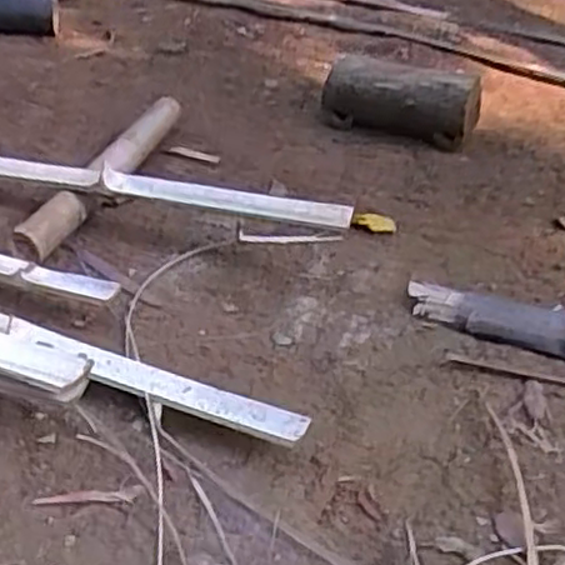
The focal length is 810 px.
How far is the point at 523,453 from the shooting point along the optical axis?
3.093ft

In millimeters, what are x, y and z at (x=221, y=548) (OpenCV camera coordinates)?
(-61, 270, 794)

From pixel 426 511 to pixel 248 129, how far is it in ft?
3.556

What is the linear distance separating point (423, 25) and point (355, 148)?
32.65 inches

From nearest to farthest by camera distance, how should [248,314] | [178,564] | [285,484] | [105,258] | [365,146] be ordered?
[178,564], [285,484], [248,314], [105,258], [365,146]

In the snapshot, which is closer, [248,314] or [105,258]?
[248,314]

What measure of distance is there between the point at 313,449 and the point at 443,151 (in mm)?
936

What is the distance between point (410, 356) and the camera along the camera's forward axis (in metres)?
1.101

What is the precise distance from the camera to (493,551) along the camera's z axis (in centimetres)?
78.1

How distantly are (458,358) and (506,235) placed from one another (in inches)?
15.62

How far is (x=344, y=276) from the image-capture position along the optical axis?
1.272m

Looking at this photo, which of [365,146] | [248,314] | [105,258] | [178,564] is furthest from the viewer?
[365,146]

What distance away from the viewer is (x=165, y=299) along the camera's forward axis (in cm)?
117.6

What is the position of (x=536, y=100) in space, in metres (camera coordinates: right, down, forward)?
(0.576, -0.398, 1.976)

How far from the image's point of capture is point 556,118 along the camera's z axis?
188.2cm

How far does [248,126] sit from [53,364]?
0.989 m

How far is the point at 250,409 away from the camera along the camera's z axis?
89.3 cm

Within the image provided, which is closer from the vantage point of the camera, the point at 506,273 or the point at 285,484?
the point at 285,484

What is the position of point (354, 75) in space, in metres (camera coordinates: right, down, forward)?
(0.140, -0.398, 1.716)

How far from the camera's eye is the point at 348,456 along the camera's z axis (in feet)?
3.002

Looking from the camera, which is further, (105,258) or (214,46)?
(214,46)

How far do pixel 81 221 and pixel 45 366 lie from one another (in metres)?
0.474

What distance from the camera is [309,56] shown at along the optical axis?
212.8 centimetres
